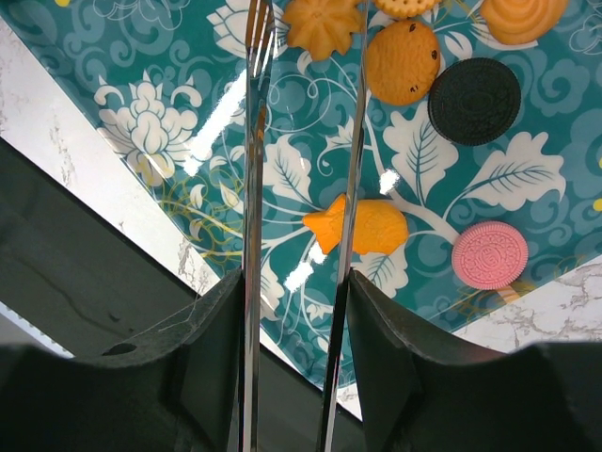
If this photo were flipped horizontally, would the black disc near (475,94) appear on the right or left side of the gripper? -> left
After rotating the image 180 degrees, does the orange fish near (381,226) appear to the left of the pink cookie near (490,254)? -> no
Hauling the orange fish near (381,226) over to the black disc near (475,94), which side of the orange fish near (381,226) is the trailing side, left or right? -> left
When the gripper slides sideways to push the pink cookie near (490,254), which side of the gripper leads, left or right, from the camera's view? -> right
